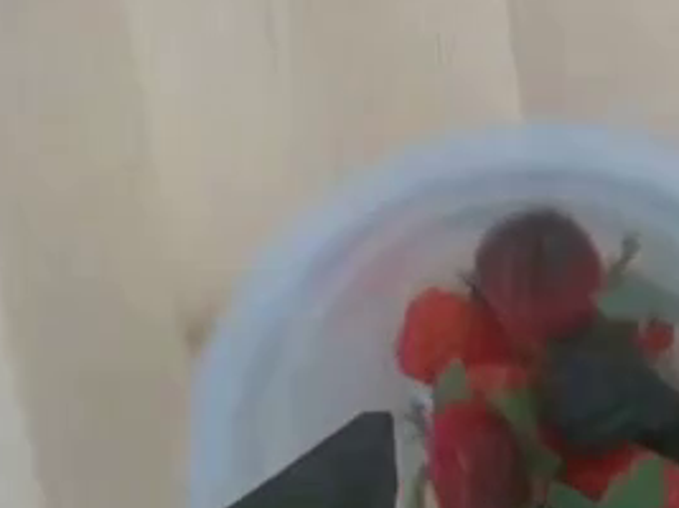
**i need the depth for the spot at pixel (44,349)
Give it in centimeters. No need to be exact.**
23 centimeters, roughly.

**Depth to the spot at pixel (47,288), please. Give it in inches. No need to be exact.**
Estimated at 9 inches.

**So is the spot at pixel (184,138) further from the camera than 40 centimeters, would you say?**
no

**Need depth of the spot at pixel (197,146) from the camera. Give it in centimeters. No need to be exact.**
Looks like 22 centimeters.

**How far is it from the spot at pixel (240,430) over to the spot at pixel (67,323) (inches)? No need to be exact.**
Roughly 4 inches.

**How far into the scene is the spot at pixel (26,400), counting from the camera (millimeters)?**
It's 226 millimeters away.

